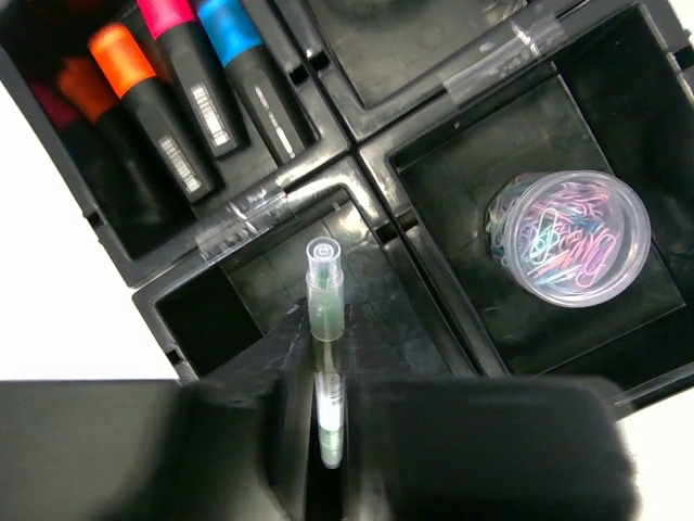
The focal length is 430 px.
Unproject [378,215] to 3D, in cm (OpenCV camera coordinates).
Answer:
(1.3, -1.9, 16.9)

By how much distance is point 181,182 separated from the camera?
24.5cm

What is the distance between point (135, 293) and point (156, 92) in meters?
0.122

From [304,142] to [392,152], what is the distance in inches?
3.23

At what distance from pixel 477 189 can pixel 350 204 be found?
0.234 ft

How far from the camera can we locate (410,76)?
0.232 meters

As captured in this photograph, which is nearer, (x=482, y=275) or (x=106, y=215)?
(x=106, y=215)

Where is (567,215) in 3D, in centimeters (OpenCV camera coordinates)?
(9.7, -2.2, 18.7)

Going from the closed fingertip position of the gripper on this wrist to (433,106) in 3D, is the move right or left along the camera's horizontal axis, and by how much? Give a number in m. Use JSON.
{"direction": "right", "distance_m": 0.039}

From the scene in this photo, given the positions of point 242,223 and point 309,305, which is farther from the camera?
point 242,223

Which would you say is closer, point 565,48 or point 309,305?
point 309,305

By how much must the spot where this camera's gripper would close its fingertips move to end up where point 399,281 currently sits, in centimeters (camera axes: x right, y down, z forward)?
(2.7, -1.0, 2.4)

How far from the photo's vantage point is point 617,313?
234 mm

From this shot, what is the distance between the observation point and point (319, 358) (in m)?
0.134

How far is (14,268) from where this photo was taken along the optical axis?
11.39 inches

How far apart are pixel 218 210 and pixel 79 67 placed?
135mm

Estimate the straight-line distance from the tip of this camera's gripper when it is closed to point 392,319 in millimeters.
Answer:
109

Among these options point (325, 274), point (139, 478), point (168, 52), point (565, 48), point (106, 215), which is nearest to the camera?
point (139, 478)

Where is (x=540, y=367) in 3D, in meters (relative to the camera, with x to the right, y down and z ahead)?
(0.112, 0.060, 0.245)

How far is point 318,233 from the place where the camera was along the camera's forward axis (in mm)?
251

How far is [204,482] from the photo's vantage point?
0.048m

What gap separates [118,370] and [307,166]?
0.214 m

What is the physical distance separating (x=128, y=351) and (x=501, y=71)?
0.274 m

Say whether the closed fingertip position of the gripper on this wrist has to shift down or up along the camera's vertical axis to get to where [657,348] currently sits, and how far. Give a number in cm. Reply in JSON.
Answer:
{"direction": "down", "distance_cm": 2.6}

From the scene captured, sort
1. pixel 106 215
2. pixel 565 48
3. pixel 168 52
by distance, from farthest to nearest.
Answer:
pixel 168 52
pixel 106 215
pixel 565 48

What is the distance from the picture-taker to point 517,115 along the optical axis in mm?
227

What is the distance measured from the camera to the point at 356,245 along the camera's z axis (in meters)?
0.249
